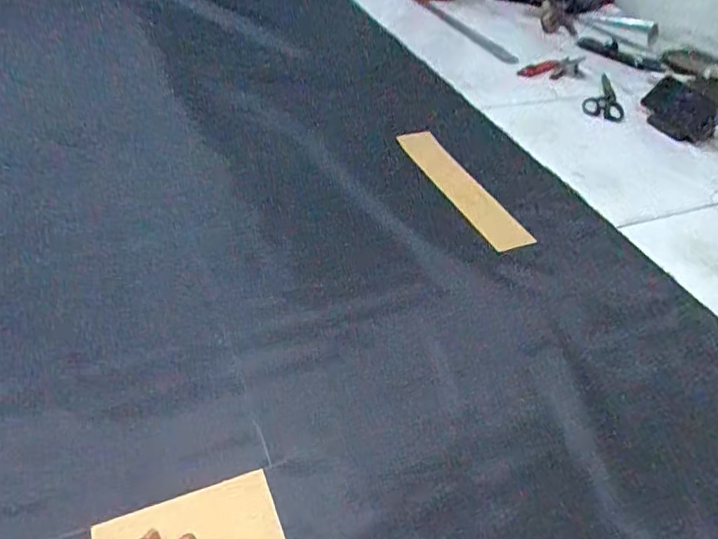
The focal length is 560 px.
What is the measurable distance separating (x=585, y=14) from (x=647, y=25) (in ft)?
0.506

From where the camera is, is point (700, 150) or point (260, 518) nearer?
point (260, 518)

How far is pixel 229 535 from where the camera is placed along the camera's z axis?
1.597 ft

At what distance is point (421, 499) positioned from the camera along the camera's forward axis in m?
0.602

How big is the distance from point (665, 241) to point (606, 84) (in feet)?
1.683

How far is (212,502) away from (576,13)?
4.857ft

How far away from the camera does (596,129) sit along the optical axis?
1.057 meters

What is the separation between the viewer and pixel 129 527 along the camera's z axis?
484 mm

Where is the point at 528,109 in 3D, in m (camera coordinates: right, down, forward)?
(0.324, -0.305, 1.071)

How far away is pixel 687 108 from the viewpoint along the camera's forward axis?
1.088m

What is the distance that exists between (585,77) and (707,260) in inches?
22.83

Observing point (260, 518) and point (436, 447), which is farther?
point (436, 447)

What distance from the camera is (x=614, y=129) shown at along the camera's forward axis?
107.0cm

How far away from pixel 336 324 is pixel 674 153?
770 millimetres

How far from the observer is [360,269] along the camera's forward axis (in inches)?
23.49

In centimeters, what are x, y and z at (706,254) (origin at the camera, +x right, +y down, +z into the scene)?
(49.8, -2.2, 80.5)

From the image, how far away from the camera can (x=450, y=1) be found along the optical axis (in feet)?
4.811

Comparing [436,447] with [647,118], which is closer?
[436,447]

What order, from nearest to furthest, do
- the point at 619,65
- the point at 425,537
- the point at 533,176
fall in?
1. the point at 425,537
2. the point at 533,176
3. the point at 619,65

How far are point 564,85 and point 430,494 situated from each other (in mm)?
919

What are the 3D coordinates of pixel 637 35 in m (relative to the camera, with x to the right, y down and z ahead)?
(0.695, -0.584, 1.403)

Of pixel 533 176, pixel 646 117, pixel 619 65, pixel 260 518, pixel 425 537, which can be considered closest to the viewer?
pixel 260 518

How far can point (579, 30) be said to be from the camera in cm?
141.9
